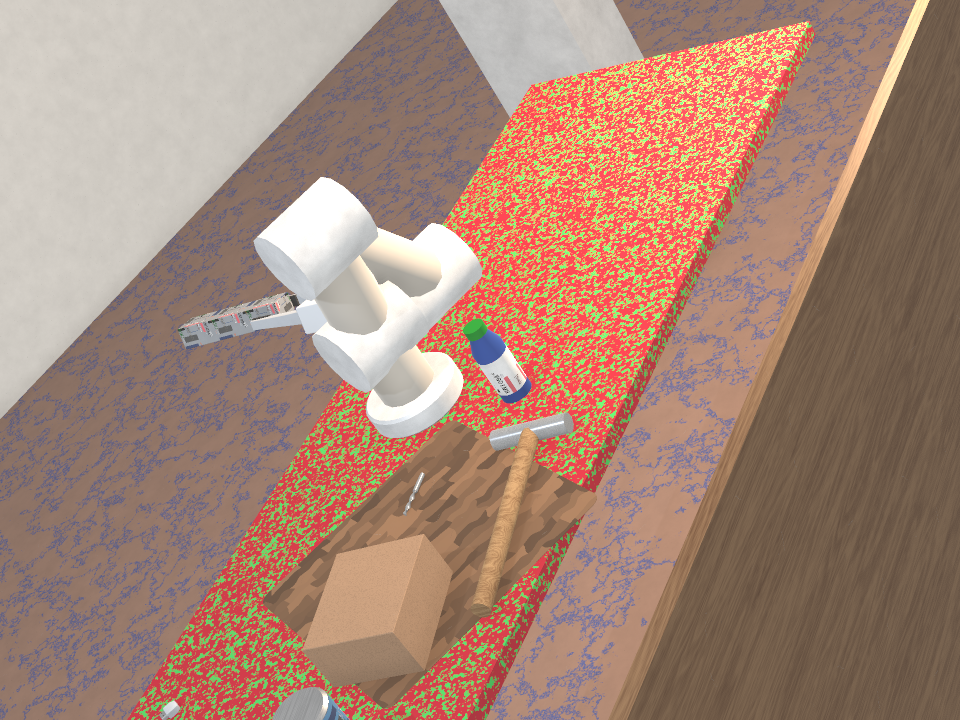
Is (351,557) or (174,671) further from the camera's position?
(174,671)

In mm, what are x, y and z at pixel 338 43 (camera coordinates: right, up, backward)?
(-509, 1138, -5868)

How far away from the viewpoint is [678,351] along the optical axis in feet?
11.62

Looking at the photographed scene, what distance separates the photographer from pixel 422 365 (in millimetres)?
2261

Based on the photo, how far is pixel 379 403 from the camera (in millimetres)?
2300

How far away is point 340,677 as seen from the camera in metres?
1.93

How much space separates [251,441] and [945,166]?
241.6 cm

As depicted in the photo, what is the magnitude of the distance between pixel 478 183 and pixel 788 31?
0.56 meters

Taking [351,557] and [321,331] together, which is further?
[321,331]

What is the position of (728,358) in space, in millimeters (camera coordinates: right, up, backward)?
(523, 3, -3433)

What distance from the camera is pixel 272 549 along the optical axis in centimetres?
222.9

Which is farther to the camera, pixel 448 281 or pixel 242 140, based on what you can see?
pixel 242 140

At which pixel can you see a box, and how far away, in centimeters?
(231, 320), 254.0 centimeters

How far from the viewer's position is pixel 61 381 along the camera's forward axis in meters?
5.05

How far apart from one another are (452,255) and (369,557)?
0.54 meters

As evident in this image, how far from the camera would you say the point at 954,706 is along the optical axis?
2.03 meters

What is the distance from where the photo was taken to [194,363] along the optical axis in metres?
4.68

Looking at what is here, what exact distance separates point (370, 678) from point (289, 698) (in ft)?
0.49
